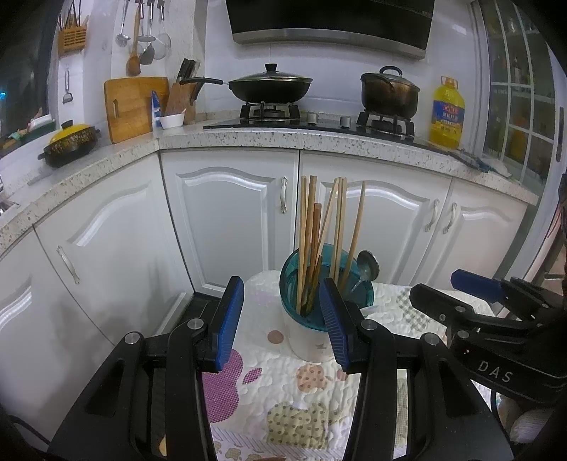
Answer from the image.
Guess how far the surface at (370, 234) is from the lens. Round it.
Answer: 62 cm.
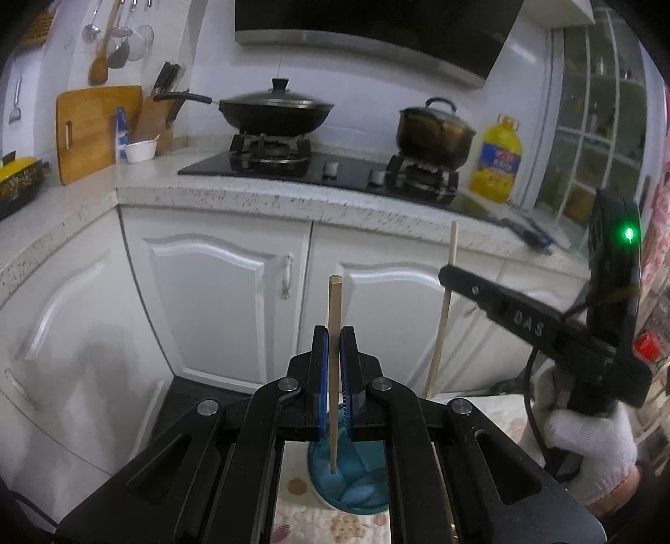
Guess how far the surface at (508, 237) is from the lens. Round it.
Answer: 45 cm.
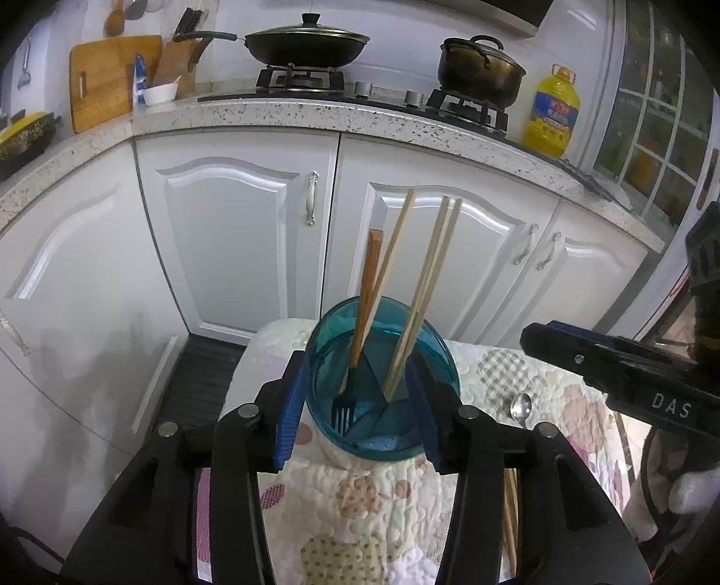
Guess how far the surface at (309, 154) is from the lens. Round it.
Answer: 42 cm.
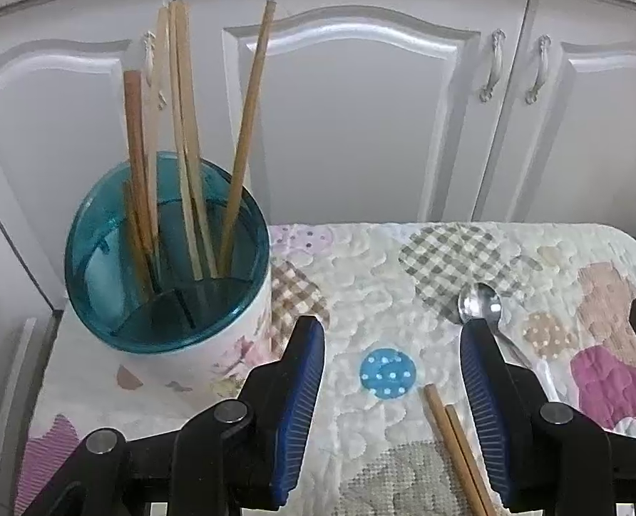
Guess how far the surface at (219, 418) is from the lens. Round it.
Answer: 8 cm.
